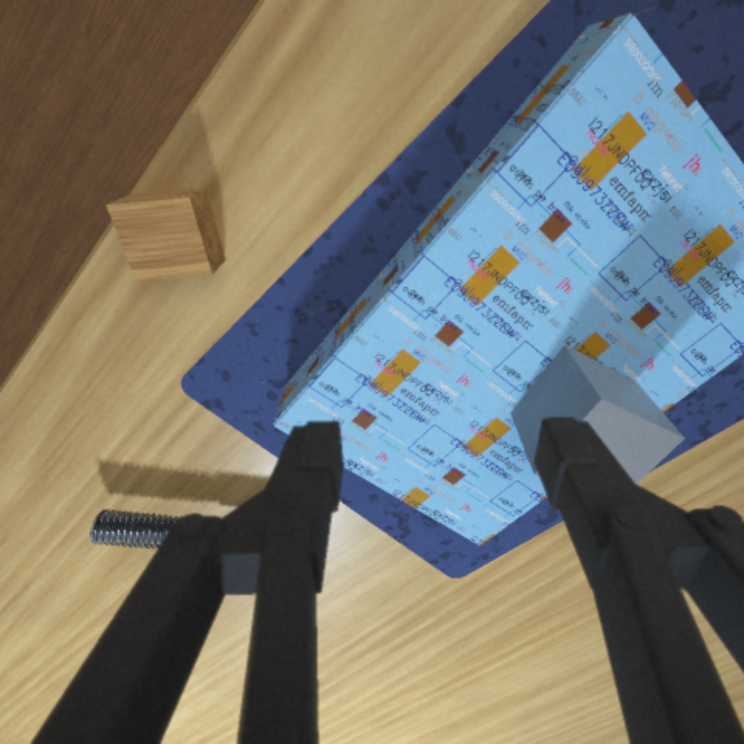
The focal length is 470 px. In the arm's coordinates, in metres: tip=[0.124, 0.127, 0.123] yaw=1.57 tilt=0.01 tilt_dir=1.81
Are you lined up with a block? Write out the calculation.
Block: pixel (168, 234)
Going straight down, the gripper lands at: (415, 289)
Offset right in the image ≈ -0.097 m
Offset up in the image ≈ 0.018 m
Image right, in the arm's axes = (cos(yaw), sin(yaw)) = (cos(1.57), sin(1.57)) = (0.001, 1.000)
Image up, in the arm's axes = (-sin(yaw), cos(yaw)) = (-1.000, 0.001)
Move = offset right * image right + offset up * image up = -0.097 * (0.001, 1.000) + 0.018 * (-1.000, 0.001) = (-0.018, -0.097) m
Target = tip + move = (0.124, 0.127) + (-0.018, -0.097) = (0.106, 0.030) m
Length of the move = sqrt((-0.018)^2 + (-0.097)^2) = 0.099 m
Lined up (within 0.02 m)? 0.099 >= 0.02, so no
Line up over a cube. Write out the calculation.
Cube: pixel (599, 405)
Going straight down, the gripper lands at: (415, 289)
Offset right in the image ≈ 0.062 m
Offset up in the image ≈ -0.029 m
Image right, in the arm's axes = (cos(yaw), sin(yaw)) = (cos(1.57), sin(1.57)) = (0.001, 1.000)
Image up, in the arm's axes = (-sin(yaw), cos(yaw)) = (-1.000, 0.001)
Move = offset right * image right + offset up * image up = 0.062 * (0.001, 1.000) + (-0.029) * (-1.000, 0.001) = (0.029, 0.062) m
Target = tip + move = (0.124, 0.127) + (0.029, 0.062) = (0.153, 0.189) m
Length of the move = sqrt(0.029^2 + 0.062^2) = 0.068 m
Already lined up (within 0.02 m)? 0.068 >= 0.02, so no
